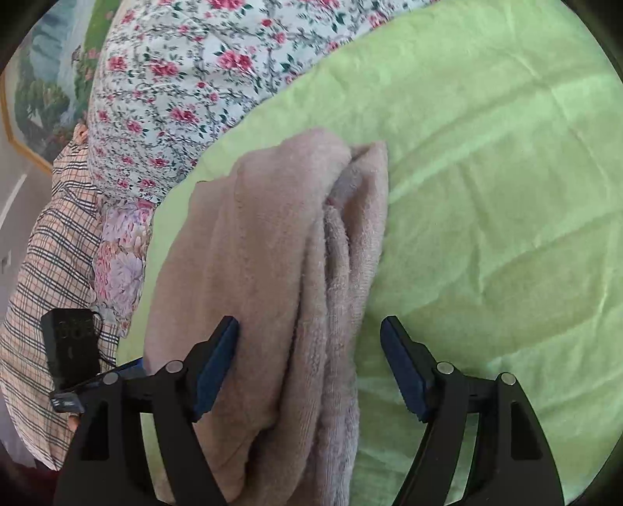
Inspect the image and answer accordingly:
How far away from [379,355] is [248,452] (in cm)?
8.0

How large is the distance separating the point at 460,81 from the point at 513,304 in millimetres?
153

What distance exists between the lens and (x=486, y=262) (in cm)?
8.9

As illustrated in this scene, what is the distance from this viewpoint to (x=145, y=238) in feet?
1.961

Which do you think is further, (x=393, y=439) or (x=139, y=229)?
(x=139, y=229)

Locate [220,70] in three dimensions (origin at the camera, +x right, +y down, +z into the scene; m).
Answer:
(-0.121, -0.264, 0.244)

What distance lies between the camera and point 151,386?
65mm

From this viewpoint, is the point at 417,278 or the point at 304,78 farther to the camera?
the point at 304,78

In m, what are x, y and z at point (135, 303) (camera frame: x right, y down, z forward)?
(-0.506, 0.124, 0.577)

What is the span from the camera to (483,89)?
3.91 inches

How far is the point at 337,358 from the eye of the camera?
104 mm

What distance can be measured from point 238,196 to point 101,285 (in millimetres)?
753

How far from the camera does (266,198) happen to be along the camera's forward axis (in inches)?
4.95

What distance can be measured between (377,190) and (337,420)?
124 millimetres

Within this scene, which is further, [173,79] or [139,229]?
[139,229]

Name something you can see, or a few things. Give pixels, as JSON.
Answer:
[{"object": "plaid cloth", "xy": [46, 273]}]

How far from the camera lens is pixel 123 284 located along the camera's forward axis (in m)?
0.573

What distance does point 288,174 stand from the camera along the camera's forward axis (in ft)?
0.413
